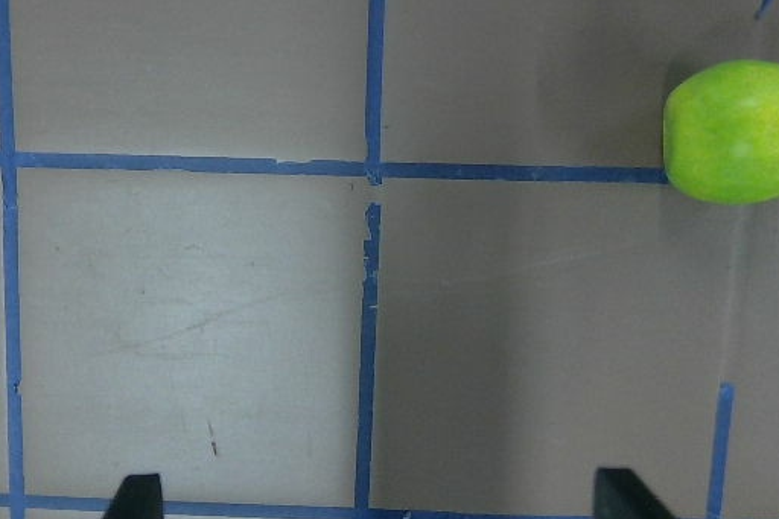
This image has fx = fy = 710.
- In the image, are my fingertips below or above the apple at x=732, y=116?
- Below.
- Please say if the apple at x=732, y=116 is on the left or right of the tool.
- Right.
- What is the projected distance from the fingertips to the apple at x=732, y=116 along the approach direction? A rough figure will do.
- 24cm.
